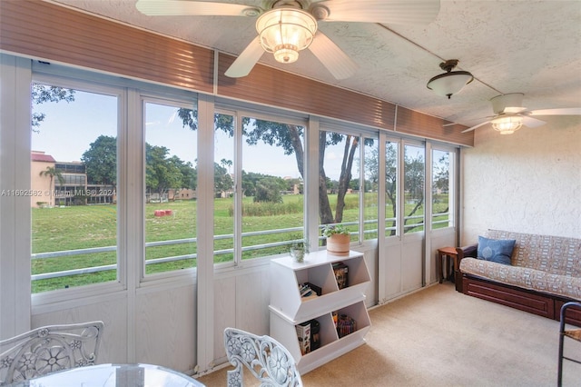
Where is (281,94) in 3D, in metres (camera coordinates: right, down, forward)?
(-0.08, -0.89, 2.39)

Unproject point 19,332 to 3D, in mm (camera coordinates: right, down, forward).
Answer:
(-1533, 788, 1519)

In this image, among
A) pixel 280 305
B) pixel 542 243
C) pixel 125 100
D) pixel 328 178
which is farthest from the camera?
pixel 542 243

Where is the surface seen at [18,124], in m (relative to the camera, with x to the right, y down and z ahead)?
(-1.55, -0.39, 1.53)

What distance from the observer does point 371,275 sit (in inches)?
133

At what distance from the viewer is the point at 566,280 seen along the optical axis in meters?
3.04

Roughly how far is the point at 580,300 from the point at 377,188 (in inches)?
94.6

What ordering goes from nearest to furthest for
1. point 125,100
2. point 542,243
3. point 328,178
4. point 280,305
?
point 125,100 → point 280,305 → point 328,178 → point 542,243

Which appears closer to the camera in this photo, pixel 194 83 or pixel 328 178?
pixel 194 83

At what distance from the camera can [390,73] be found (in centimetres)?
248

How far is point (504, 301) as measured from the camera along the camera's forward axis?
135 inches

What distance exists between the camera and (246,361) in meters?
1.19

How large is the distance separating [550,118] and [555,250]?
1.84 m

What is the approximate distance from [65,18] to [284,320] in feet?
8.24

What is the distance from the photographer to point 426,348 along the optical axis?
2.50 metres

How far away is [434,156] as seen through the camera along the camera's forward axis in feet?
14.3

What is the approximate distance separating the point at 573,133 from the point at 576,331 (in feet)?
10.3

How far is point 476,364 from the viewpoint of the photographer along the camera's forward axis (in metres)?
2.27

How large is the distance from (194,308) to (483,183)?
15.6ft

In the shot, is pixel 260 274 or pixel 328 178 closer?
pixel 260 274

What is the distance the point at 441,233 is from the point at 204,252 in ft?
13.0

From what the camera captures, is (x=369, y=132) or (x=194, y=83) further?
(x=369, y=132)

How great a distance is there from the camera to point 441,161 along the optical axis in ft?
14.8
